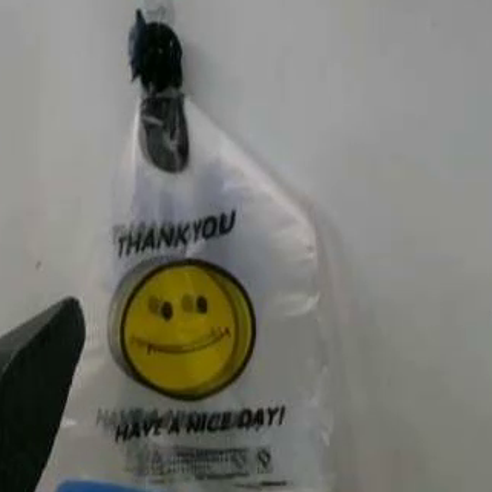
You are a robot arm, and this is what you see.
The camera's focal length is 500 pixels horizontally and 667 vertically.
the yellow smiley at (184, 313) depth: 554 millimetres.
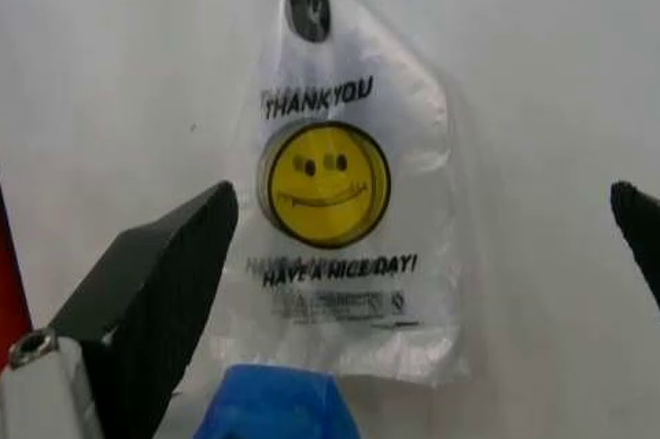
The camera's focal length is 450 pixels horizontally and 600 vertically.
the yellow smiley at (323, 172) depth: 548 millimetres.
